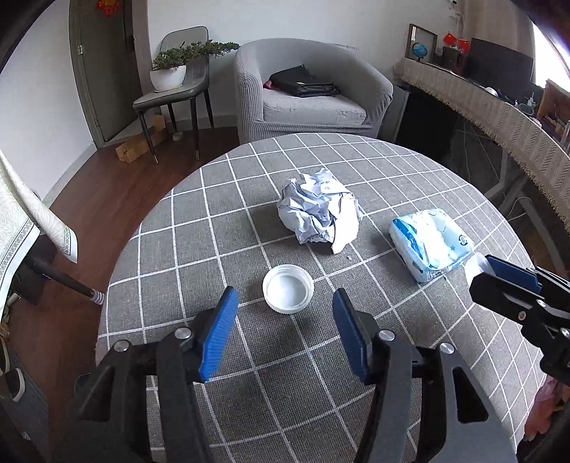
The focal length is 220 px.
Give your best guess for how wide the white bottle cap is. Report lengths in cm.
3.3
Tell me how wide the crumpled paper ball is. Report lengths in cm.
6.3
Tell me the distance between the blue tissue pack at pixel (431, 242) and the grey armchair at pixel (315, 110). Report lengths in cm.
86.3
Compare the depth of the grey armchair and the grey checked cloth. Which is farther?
grey armchair
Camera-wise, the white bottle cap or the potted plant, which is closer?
white bottle cap
